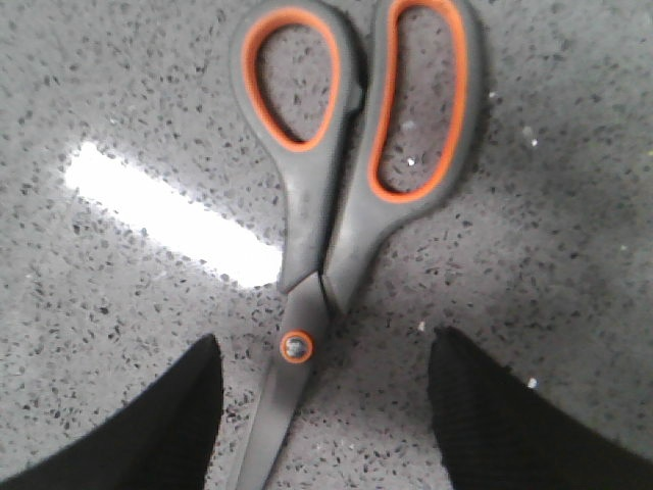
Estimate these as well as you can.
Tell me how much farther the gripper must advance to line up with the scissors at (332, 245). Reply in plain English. Projected onto the approach axis, the distance from the fingertips to the scissors at (332, 245) comes to 4.9 centimetres.
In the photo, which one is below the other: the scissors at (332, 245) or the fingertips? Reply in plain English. In the photo, the fingertips are below the scissors at (332, 245).
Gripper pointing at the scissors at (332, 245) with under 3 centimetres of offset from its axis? yes
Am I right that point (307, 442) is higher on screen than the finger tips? No.
